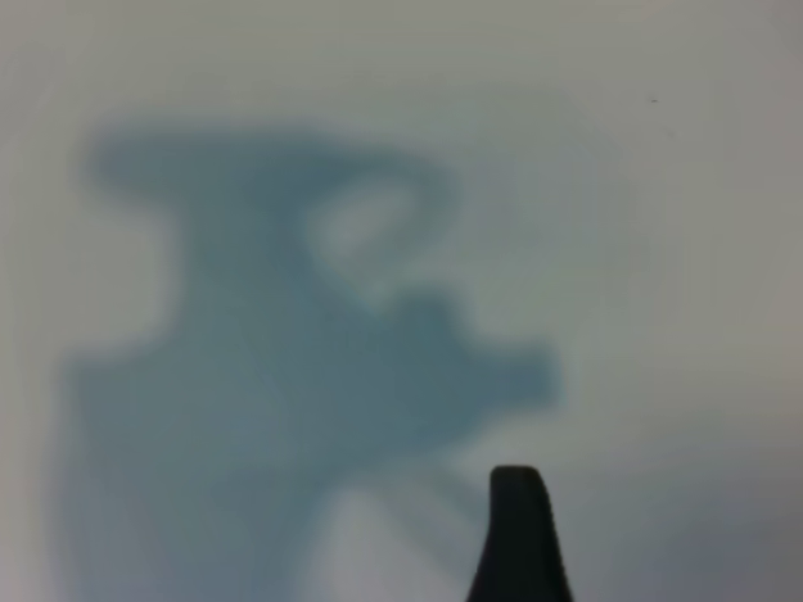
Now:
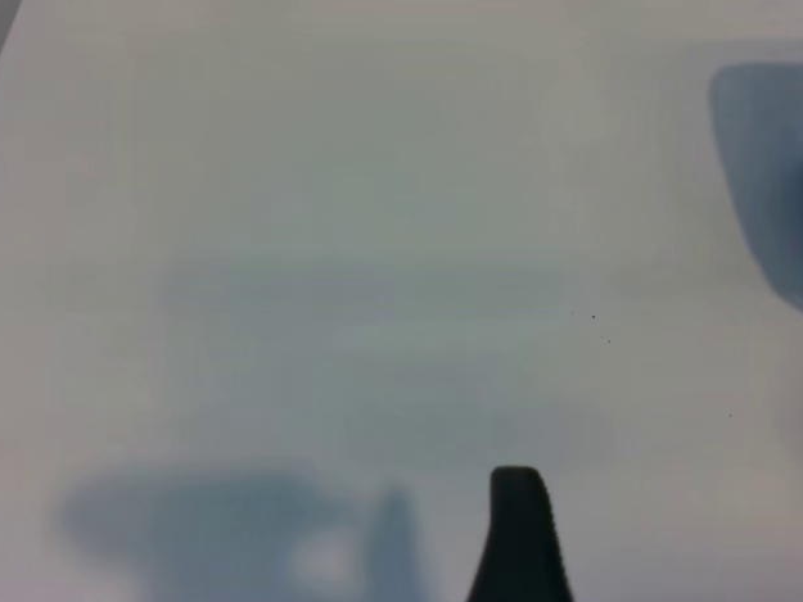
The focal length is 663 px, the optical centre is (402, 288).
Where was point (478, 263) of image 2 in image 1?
[520, 81]
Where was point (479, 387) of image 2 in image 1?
[514, 241]
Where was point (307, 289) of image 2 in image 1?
[312, 119]
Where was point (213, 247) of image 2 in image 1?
[195, 62]
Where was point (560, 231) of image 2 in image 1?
[626, 34]
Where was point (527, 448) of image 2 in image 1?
[563, 311]
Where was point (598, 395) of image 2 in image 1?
[649, 251]
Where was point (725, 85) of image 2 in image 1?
out of view
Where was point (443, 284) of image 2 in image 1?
[476, 110]
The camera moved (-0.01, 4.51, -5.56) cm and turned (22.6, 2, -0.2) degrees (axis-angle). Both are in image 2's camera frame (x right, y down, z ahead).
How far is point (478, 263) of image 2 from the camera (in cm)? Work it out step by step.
Match in image 1: (520, 81)
Lens distortion: small
Corrected for the turn = (520, 81) rotated by (-22.6, -2, 0.2) degrees = (492, 350)
Parallax in y = 350 - 263 = 87 px
Pixels from centre = 350 - 288 = 62 px
Depth = (focal length * move down - pixels from centre * move ahead) / parallax = (663 * 4.51 - 62 * (-5.56)) / 87 = (2990.13 - (-344.72)) / 87 = 3334.85 / 87 = 38.3 cm
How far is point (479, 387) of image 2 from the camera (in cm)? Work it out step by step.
Match in image 1: (514, 241)
Lens distortion: small
Corrected for the turn = (514, 241) rotated by (-22.6, -2, 0.2) degrees = (495, 510)
Parallax in y = 510 - 387 = 123 px
Pixels from centre = 510 - 288 = 222 px
Depth = (focal length * move down - pixels from centre * move ahead) / parallax = (663 * 4.51 - 222 * (-5.56)) / 123 = (2990.13 - (-1234.32)) / 123 = 4224.45 / 123 = 34.3 cm
